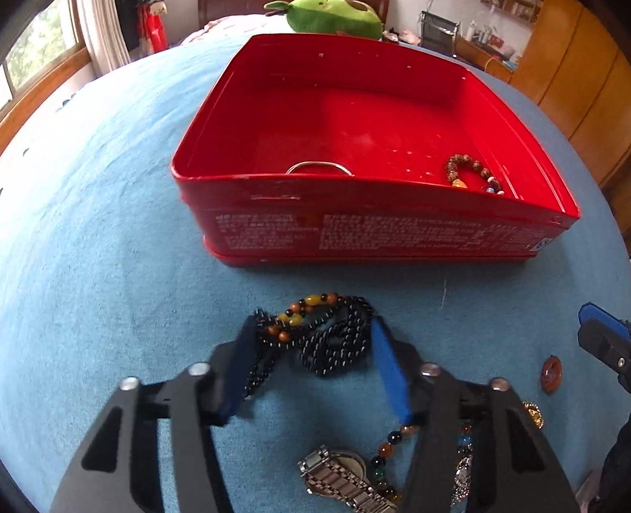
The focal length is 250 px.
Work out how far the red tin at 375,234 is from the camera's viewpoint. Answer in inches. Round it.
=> about 4 in
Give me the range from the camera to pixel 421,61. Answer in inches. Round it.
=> about 8 in
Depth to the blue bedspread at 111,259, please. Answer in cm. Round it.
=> about 13 cm
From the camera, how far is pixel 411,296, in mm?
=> about 134 mm
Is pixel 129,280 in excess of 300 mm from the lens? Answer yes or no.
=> no
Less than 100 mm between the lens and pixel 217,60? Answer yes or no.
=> no
